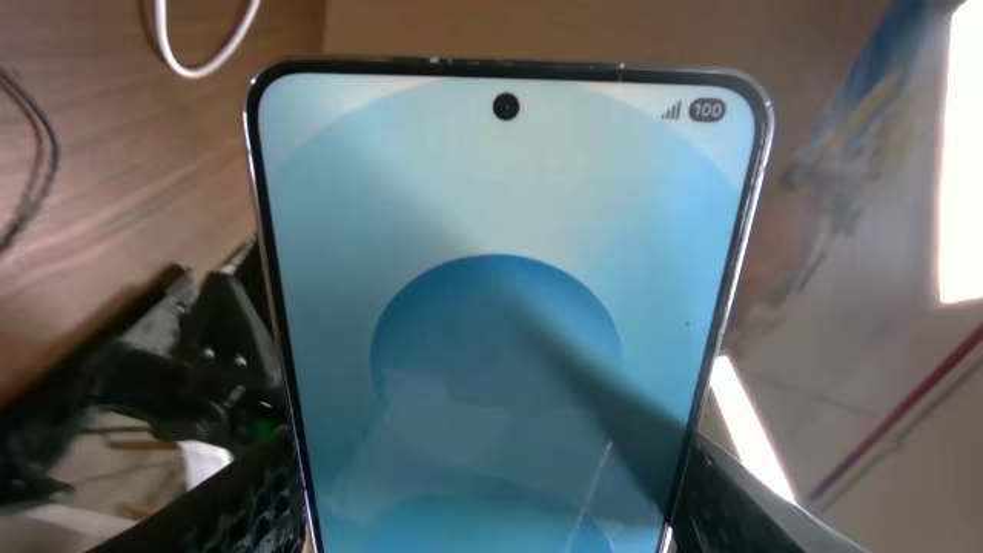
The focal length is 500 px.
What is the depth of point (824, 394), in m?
2.072
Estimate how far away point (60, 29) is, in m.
0.346
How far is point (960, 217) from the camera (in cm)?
157.5
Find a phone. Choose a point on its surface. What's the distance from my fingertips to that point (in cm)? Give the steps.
Where the fingertips would meet: at (487, 454), depth ≈ 9.5 cm
Phone: at (507, 200), depth ≈ 7.1 cm
Ahead = object depth - fingertip depth = 7.1 - 9.5 = -2.4 cm
Right of the fingertips ≈ 0.3 cm
Down from the fingertips ≈ -4.5 cm
Straight-line distance = √(ahead² + right² + down²) = √((-2.4)² + 0.3² + (-4.5)²) = 5.1 cm
